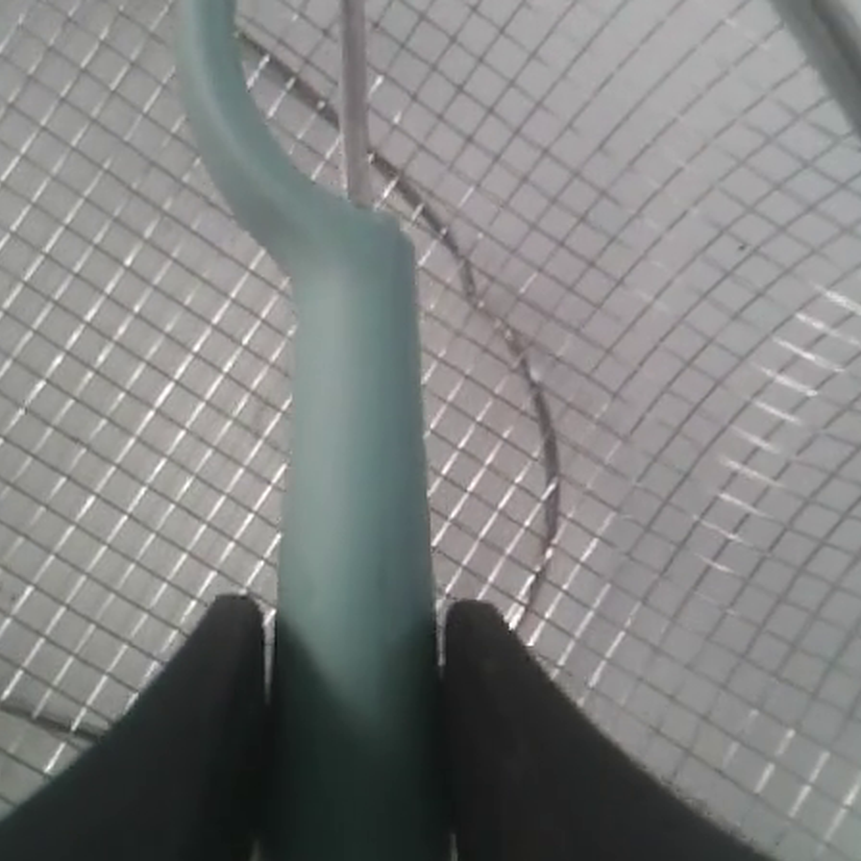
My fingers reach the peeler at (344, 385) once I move 0 mm to the left, 38 mm up and 2 mm forward.
